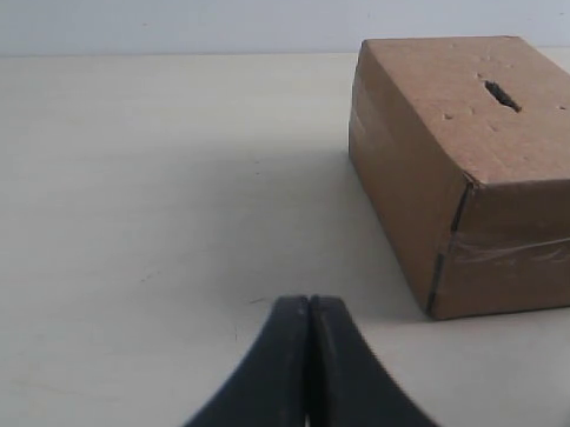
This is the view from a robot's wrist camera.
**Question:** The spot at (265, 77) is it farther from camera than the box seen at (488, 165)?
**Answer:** Yes

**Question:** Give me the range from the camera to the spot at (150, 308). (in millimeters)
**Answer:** About 355 millimeters

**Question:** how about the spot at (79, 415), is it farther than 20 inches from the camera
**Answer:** No

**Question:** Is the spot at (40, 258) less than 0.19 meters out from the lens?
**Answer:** No

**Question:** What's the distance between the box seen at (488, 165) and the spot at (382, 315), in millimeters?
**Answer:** About 114 millimeters

